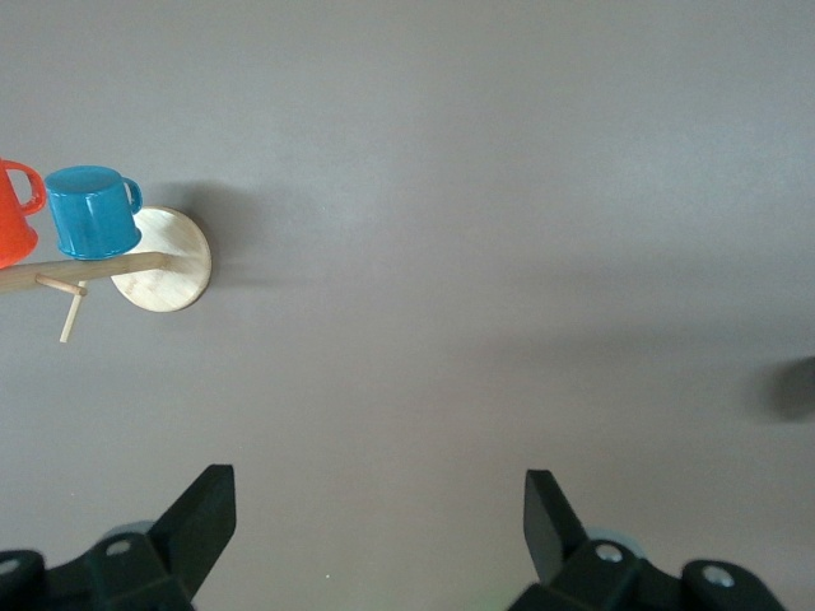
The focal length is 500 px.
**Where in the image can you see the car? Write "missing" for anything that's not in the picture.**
missing

**Point to the teal mug. Write "missing" for anything that's not in the picture.**
(96, 211)

**In gripper-forward terms, how far away is the orange mug from the tips in cm? Write "missing" for anything that's not in the picture.**
20.4 centimeters

